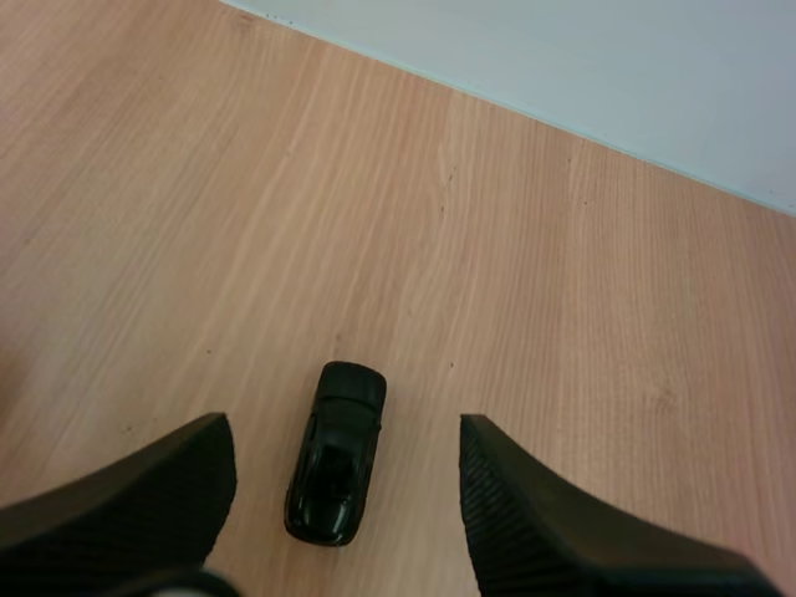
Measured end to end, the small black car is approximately 7 cm.
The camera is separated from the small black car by 16 cm.
